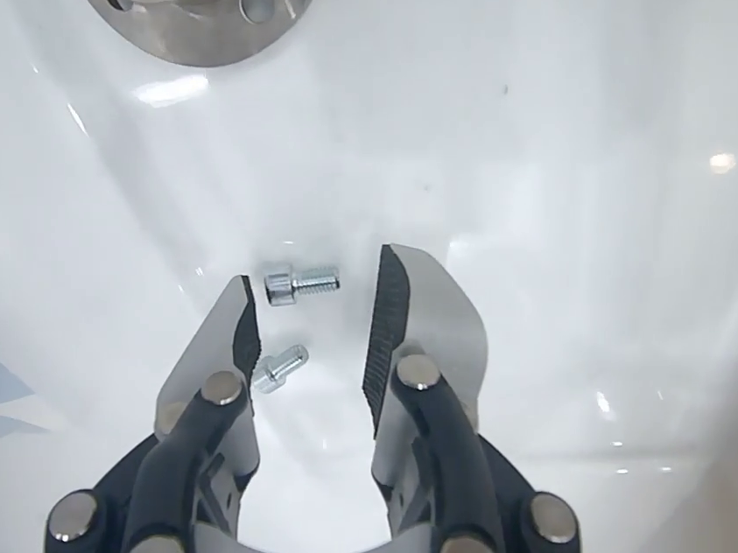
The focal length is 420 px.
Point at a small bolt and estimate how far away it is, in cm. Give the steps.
Position in the image: (284, 284)
Edge pixels: (264, 286), (338, 279)
Apparent size = sqrt((338 - 264)^2 + (286 - 279)^2) = 74 px
Actual size ≈ 2.5 cm
Depth = focal length * actual size / apparent size = 420 * 2.5 / 74 = 14.2 cm
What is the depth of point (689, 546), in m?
0.143
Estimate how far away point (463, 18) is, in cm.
8.9
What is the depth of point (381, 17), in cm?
9.1
